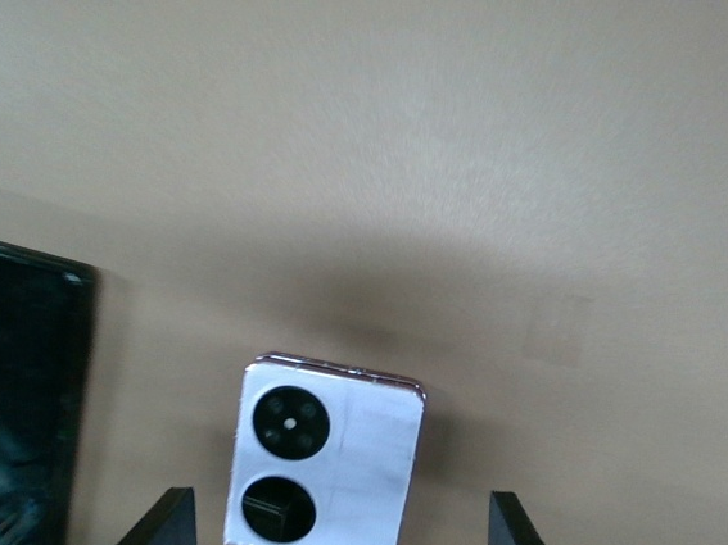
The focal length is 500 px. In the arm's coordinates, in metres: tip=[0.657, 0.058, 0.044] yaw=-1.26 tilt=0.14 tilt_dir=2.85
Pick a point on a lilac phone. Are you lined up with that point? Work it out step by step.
Lilac phone: pixel (324, 467)
Spot straight below the gripper: (355, 454)
Error right in the image ≈ -0.012 m
Error up in the image ≈ -0.006 m
Image right, in the arm's axes = (cos(yaw), sin(yaw)) = (cos(-1.26), sin(-1.26)) = (0.306, -0.952)
Image up, in the arm's axes = (-sin(yaw), cos(yaw)) = (0.952, 0.306)
Move = error right × image right + error up × image up = -0.012 × (0.306, -0.952) + (-0.006) × (0.952, 0.306) = (-0.009, 0.010) m
New position = tip + move = (0.657, 0.058) + (-0.009, 0.010) = (0.648, 0.068) m
Length of the move = √((-0.009)² + 0.010²) = 0.013 m
Lined up (within 0.02 m)? 0.013 < 0.02, so yes
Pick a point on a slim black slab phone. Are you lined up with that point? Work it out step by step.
Slim black slab phone: pixel (19, 423)
Spot straight below the gripper: (355, 454)
Error right in the image ≈ -0.149 m
Error up in the image ≈ 0.006 m
Image right, in the arm's axes = (cos(yaw), sin(yaw)) = (cos(-1.26), sin(-1.26)) = (0.306, -0.952)
Image up, in the arm's axes = (-sin(yaw), cos(yaw)) = (0.952, 0.306)
Move = error right × image right + error up × image up = -0.149 × (0.306, -0.952) + 0.006 × (0.952, 0.306) = (-0.040, 0.144) m
New position = tip + move = (0.657, 0.058) + (-0.040, 0.144) = (0.617, 0.202) m
Length of the move = √((-0.040)² + 0.144²) = 0.149 m
Lined up (within 0.02 m)? 0.149 ≥ 0.02, so no
